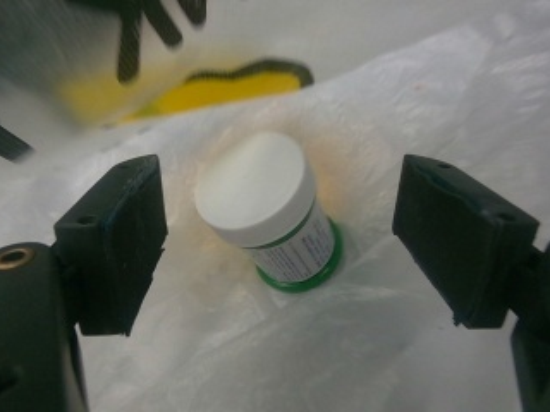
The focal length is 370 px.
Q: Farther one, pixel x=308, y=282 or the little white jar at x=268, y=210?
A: pixel x=308, y=282
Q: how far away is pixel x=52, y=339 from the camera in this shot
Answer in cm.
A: 5.5
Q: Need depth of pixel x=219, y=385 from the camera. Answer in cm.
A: 14.3
